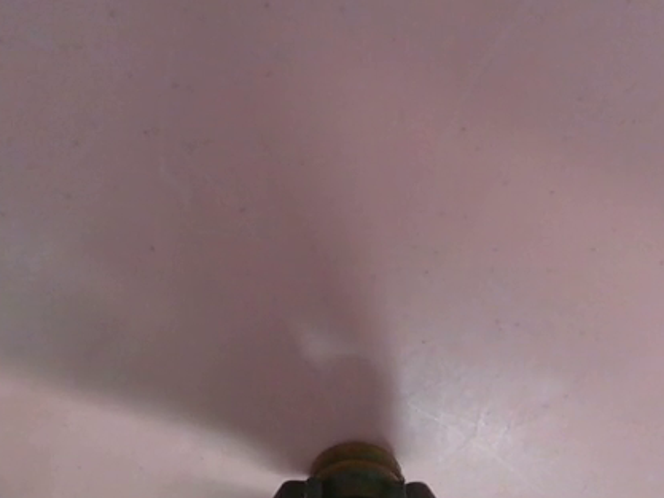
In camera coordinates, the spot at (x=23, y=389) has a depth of 89 mm.
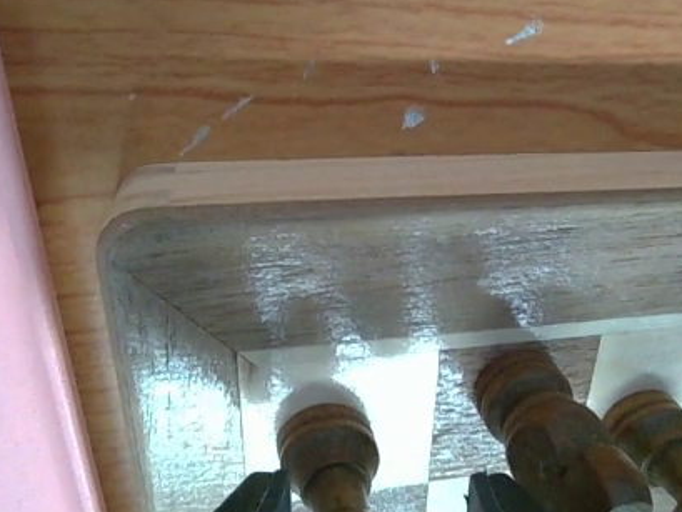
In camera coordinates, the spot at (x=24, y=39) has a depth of 102 mm.
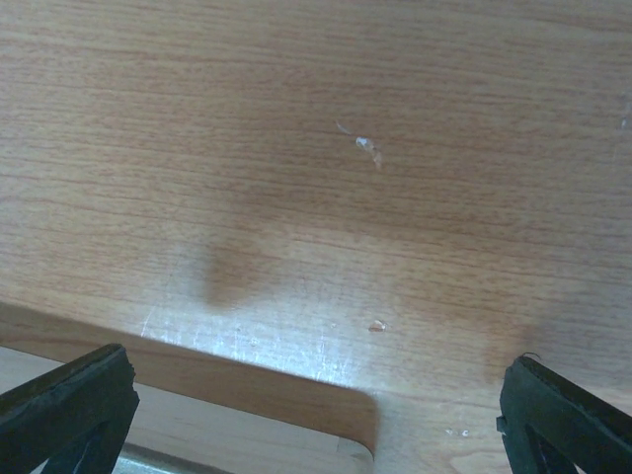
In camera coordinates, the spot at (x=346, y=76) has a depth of 89 mm.
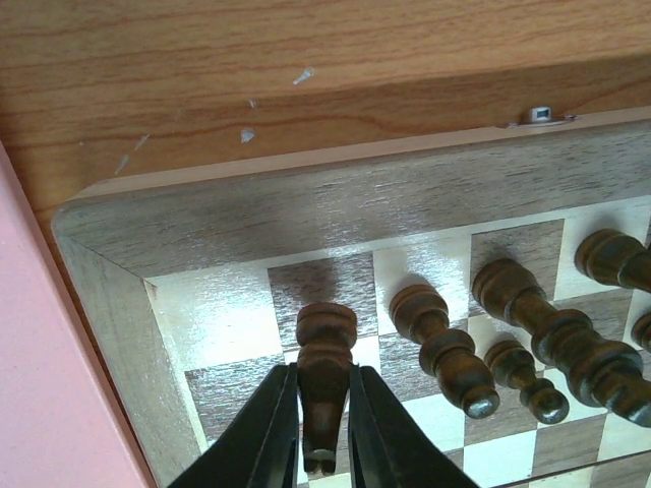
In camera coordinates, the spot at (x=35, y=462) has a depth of 152 mm.
